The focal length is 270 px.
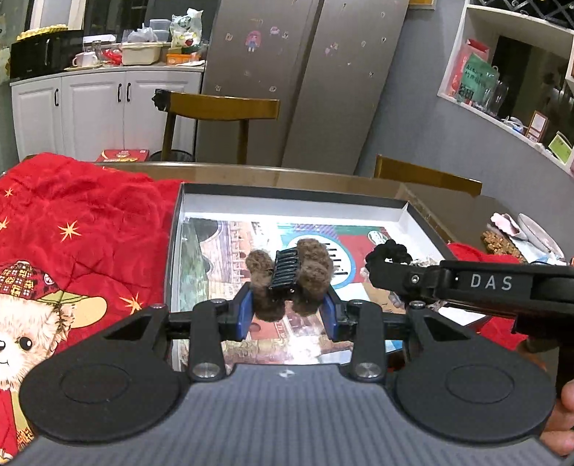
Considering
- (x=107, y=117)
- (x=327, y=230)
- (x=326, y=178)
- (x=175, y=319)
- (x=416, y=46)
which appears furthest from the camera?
(x=107, y=117)

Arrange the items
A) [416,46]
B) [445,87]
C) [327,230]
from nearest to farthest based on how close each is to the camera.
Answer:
[327,230], [445,87], [416,46]

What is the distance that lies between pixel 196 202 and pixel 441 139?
1.16 meters

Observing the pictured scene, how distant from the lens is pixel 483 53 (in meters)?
0.78

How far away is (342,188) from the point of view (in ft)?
1.59

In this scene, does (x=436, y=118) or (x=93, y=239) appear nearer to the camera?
(x=93, y=239)

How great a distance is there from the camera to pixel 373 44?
108.4 centimetres

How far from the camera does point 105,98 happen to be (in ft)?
3.83

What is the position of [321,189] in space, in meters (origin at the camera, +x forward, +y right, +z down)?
(0.463, 0.058, -0.074)

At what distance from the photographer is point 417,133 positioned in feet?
3.84

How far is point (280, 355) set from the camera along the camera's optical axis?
0.605ft

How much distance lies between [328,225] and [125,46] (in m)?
1.60

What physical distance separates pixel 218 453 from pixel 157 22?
1.97 metres

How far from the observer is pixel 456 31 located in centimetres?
82.3

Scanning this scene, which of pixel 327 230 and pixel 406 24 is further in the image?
pixel 406 24

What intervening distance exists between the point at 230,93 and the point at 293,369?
1.25 m

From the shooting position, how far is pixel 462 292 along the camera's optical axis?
4.05 inches

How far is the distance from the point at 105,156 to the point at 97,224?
4.660 feet

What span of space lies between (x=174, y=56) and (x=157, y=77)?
20.4 cm

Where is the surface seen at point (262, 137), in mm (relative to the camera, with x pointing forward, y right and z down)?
(1279, -119, -468)

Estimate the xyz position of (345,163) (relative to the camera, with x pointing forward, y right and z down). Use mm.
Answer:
(1504, 334, -396)

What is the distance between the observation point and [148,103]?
50.61 inches

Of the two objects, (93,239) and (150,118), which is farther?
(150,118)
